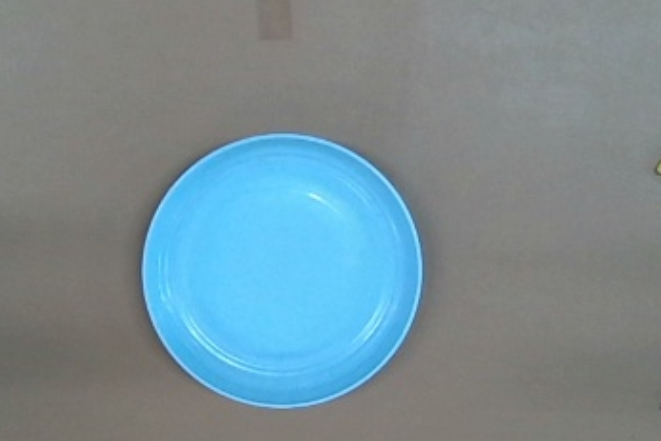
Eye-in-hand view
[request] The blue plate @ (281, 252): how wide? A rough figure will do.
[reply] Roughly 198 mm.
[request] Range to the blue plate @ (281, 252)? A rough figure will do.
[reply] It's about 543 mm away.
